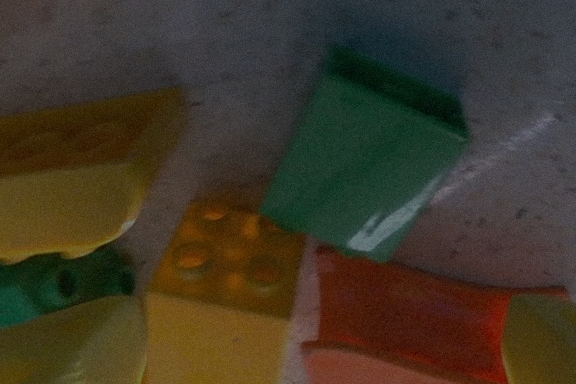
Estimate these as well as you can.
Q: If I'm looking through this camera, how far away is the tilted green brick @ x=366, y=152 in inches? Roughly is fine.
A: 4 inches, roughly.
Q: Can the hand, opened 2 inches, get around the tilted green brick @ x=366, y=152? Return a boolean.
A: true
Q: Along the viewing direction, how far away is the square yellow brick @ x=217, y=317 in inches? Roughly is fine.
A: The camera is 4 inches from the square yellow brick @ x=217, y=317.
